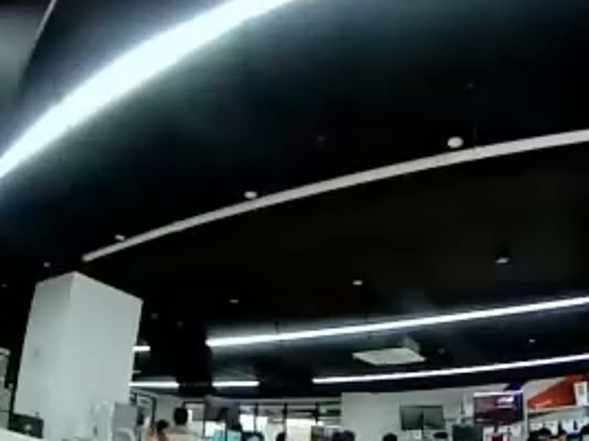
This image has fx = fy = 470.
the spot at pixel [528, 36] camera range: 1.88 meters
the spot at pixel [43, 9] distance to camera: 1.99 meters
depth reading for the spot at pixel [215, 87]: 2.50 meters
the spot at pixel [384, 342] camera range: 4.77 meters
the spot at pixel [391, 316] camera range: 4.60 meters
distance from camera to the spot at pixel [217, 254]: 4.17 meters
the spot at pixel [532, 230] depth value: 3.21 meters
